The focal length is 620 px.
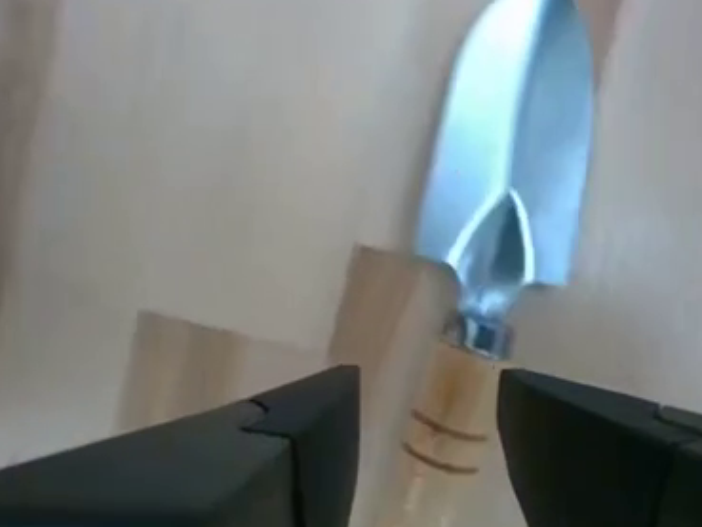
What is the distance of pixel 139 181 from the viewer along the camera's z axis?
14.3cm

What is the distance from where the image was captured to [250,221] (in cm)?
14.1

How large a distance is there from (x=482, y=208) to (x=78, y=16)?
3.91 inches

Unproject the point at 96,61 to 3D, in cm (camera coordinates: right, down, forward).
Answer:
(-5.7, -4.5, 14.3)

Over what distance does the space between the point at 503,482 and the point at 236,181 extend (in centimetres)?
9.2

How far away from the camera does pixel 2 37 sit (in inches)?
5.66

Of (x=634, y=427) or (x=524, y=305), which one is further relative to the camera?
(x=524, y=305)

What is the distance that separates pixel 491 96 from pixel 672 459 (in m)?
0.091

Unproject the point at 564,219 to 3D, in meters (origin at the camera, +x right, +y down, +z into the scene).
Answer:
(0.046, -0.009, 0.134)

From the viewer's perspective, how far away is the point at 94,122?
5.63 inches

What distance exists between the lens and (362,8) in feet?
0.457

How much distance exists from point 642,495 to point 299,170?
0.325 feet

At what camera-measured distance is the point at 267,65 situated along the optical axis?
140 mm

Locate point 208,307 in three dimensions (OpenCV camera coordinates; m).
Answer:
(-0.032, 0.010, 0.142)

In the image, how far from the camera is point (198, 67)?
141 mm

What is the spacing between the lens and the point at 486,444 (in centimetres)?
13.8

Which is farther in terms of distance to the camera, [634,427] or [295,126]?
[295,126]

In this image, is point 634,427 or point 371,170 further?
point 371,170

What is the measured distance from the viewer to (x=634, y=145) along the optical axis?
0.448 feet

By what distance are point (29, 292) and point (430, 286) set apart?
0.092 m

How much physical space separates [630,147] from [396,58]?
5.6 centimetres
